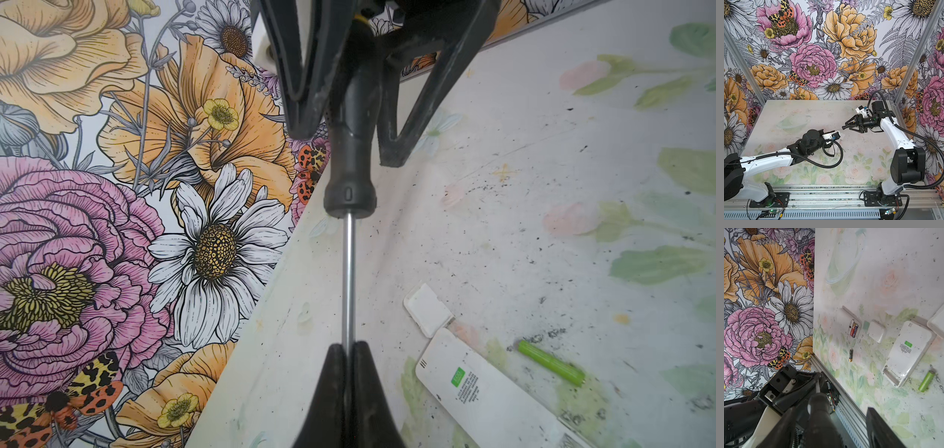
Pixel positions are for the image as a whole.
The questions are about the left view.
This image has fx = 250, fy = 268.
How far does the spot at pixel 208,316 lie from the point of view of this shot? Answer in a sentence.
From where the picture was taken, the spot at pixel 208,316 is about 19.9 inches away.
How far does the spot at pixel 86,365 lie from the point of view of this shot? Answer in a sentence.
From where the picture was taken, the spot at pixel 86,365 is about 15.7 inches away.
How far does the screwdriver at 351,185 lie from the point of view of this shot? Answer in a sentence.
From where the picture was taken, the screwdriver at 351,185 is about 3.5 inches away.
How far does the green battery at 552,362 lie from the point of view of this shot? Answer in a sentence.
From where the picture was taken, the green battery at 552,362 is about 7.8 inches away.
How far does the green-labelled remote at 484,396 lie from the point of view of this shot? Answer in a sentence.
From where the picture was taken, the green-labelled remote at 484,396 is about 8.3 inches away.
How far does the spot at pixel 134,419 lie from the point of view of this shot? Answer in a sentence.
From where the picture was taken, the spot at pixel 134,419 is about 17.3 inches away.
